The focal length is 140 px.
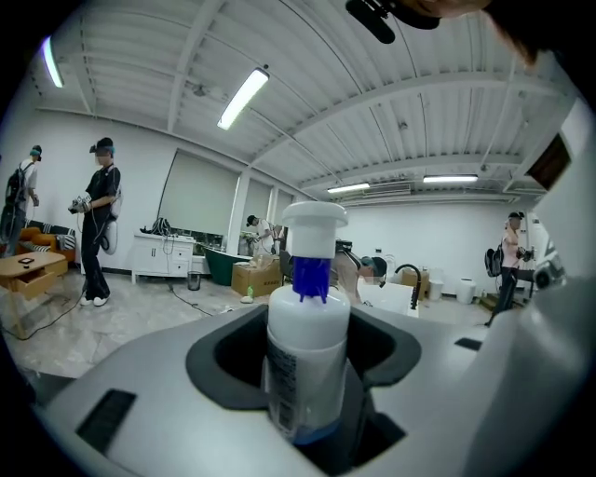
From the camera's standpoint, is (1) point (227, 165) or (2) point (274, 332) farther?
(1) point (227, 165)

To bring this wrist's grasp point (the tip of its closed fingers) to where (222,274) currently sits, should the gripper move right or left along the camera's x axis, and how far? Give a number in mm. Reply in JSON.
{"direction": "left", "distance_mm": 1426}

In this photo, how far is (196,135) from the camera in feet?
6.860

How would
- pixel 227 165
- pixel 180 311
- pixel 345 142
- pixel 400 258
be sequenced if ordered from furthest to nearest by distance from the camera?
pixel 400 258, pixel 227 165, pixel 345 142, pixel 180 311

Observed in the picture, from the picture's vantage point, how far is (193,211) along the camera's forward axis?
255.0 cm

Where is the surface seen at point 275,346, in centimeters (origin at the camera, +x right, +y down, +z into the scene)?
(-1.7, 7.2, 8.0)

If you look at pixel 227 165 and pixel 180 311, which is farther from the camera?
pixel 227 165

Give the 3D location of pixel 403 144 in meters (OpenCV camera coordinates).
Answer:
(1.885, -1.705, 1.936)

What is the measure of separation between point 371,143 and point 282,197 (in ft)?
9.085

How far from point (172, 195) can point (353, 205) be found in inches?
191.15

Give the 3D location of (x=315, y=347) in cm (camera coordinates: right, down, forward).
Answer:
(0.9, 6.5, 7.2)

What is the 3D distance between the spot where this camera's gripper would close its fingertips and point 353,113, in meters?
2.540

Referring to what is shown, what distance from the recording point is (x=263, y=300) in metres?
2.051

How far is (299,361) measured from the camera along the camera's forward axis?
72 millimetres

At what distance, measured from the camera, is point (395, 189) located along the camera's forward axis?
123.31 inches

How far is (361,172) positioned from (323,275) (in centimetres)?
354.1

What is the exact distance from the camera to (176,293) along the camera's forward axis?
1.590 meters

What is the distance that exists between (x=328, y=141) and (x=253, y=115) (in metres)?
1.397

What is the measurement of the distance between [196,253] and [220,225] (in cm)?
83.0

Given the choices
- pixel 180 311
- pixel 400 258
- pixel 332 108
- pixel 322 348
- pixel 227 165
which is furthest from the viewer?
pixel 400 258

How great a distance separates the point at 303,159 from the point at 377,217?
2.696 metres

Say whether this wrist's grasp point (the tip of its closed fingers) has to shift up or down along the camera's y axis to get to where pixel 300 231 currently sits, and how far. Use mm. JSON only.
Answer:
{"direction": "up", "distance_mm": 57}

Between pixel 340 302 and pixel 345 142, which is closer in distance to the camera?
pixel 340 302

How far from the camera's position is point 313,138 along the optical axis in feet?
7.503

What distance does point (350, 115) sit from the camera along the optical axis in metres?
1.664

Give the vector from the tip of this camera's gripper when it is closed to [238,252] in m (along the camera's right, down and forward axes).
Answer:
(-1.540, 0.311, 3.246)

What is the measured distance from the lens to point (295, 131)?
2.038 m
